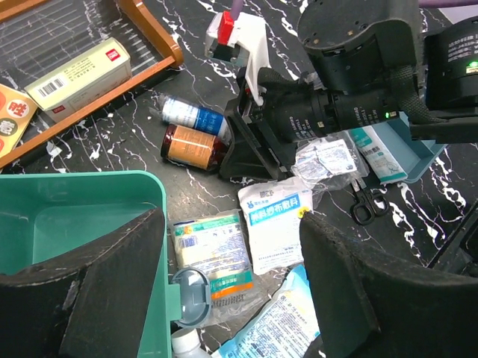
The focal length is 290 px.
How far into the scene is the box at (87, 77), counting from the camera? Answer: 32.1 centimeters
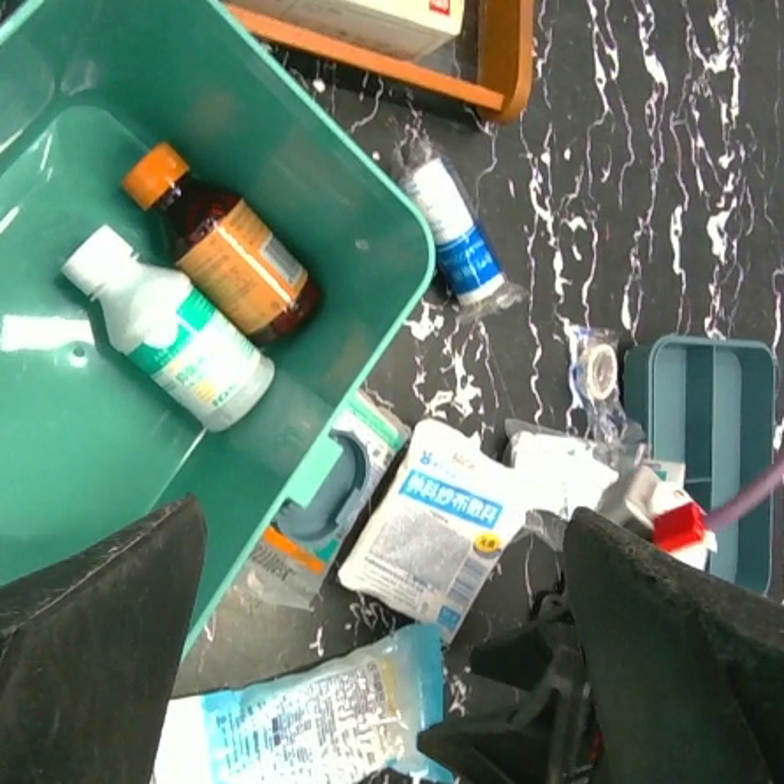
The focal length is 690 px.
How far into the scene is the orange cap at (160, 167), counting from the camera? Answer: 30.1 centimeters
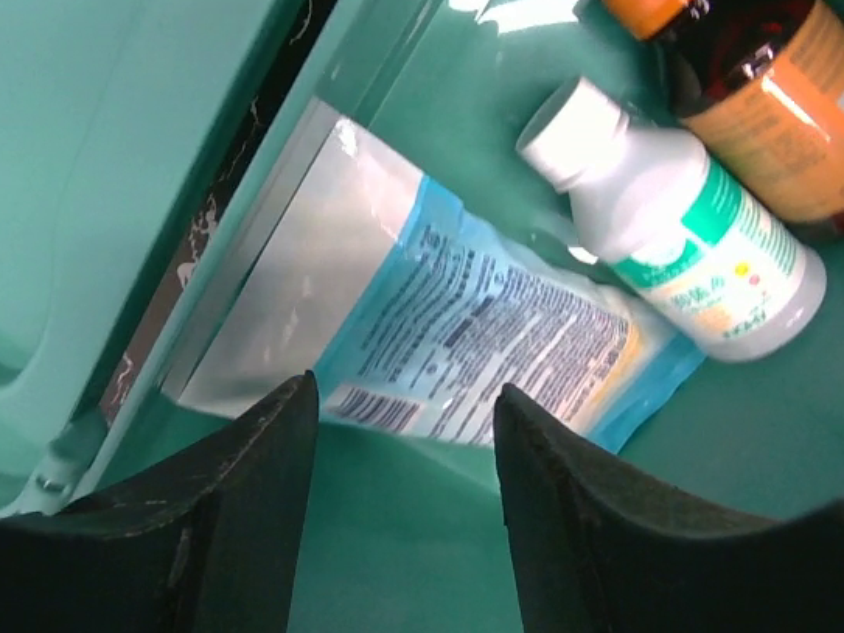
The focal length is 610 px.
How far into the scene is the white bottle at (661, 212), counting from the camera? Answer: 17.0 centimeters
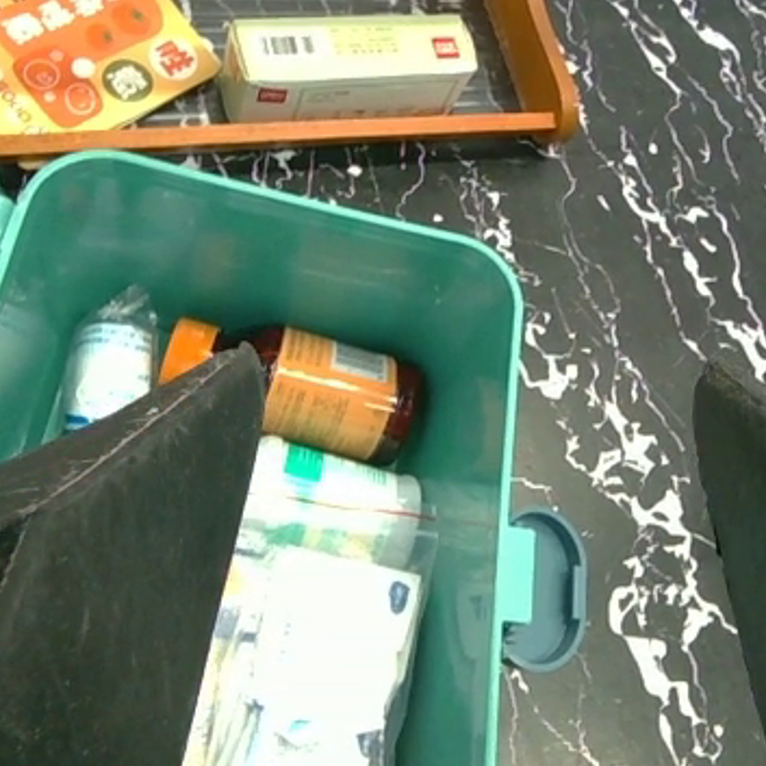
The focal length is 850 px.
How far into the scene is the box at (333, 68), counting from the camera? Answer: 38.4 centimeters
